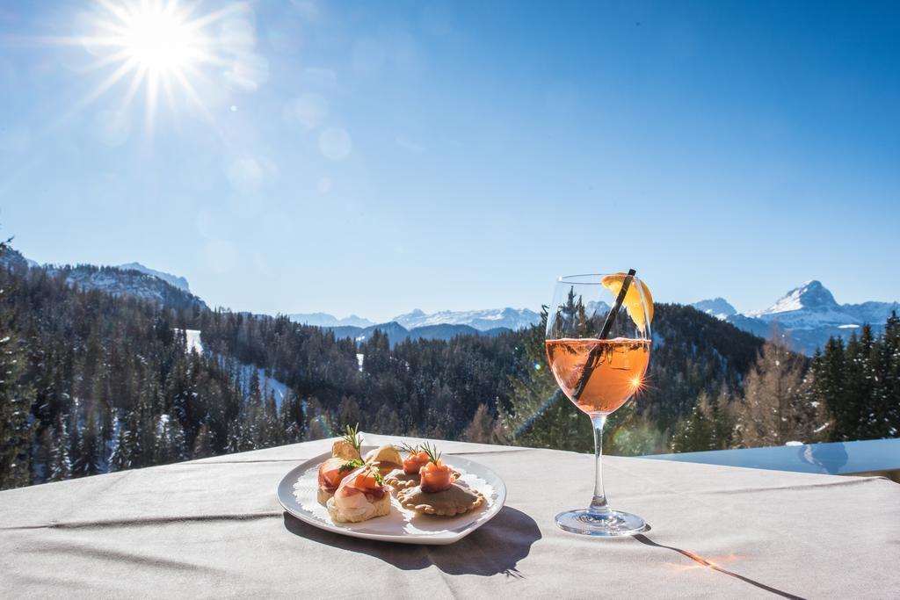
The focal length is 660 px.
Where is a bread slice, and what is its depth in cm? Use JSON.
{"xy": [359, 516], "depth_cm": 50.0}
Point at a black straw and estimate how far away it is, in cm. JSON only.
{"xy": [603, 336], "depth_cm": 57.7}
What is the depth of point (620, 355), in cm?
58.2
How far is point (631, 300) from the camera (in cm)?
57.7
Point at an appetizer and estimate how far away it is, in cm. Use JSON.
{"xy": [439, 489], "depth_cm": 53.0}
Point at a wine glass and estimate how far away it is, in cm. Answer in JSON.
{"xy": [598, 370], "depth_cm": 58.2}
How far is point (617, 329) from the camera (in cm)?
57.0
